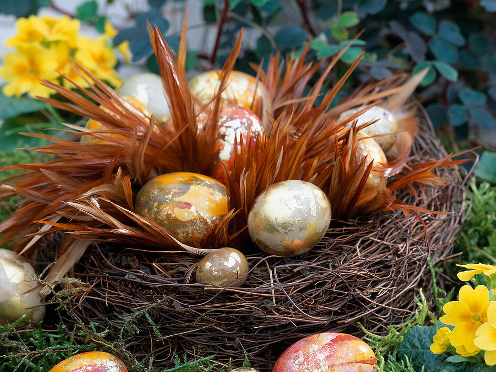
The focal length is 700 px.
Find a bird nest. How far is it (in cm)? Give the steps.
Pixel: (277, 286)
Opposite edges: (66, 320), (451, 248)
Size in pixels = sqrt((451 - 66)**2 + (320 - 248)**2) = 392 px
Actual size ~ 22.7 cm
Depth = focal length * actual size / size in pixels = 700 * 22.7 / 392 = 40.5 cm
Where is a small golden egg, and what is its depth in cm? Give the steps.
Pixel: (183, 203)
Opposite edges: (136, 198), (227, 208)
Size in pixels = sqrt((227 - 136)**2 + (208 - 198)**2) = 92 px
Actual size ~ 5.4 cm
Depth = focal length * actual size / size in pixels = 700 * 5.4 / 92 = 41.1 cm
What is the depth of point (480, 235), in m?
0.530
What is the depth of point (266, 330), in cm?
39.9
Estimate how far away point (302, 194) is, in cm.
39.8
